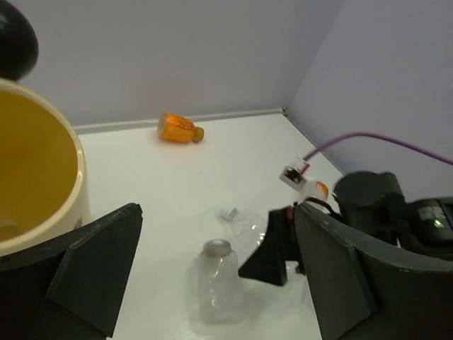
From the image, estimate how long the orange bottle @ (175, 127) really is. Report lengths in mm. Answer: 121
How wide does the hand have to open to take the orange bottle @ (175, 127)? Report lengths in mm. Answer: 63
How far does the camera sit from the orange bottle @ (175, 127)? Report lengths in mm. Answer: 707
